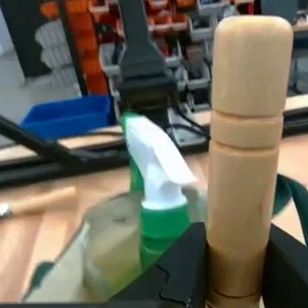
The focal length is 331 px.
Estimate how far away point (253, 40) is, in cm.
6.4
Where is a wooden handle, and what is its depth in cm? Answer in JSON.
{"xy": [242, 147], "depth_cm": 7.3}
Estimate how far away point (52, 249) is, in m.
0.394
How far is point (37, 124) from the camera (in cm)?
198.4
